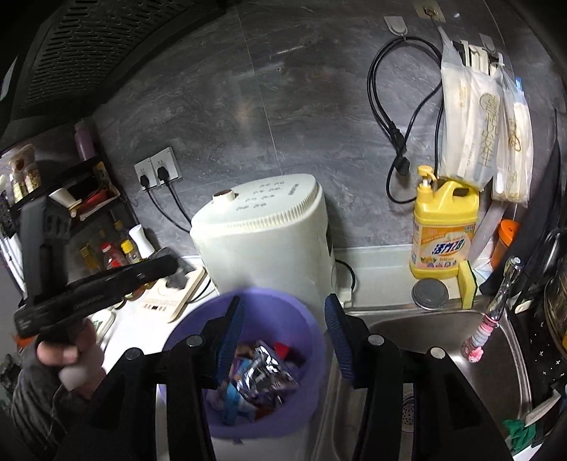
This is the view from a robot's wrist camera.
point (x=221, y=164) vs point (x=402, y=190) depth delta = 7.3 cm.
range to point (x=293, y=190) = 31.0 cm.
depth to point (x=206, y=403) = 23.4 cm.
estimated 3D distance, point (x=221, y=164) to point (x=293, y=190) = 24.2 cm.
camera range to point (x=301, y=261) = 28.0 cm.
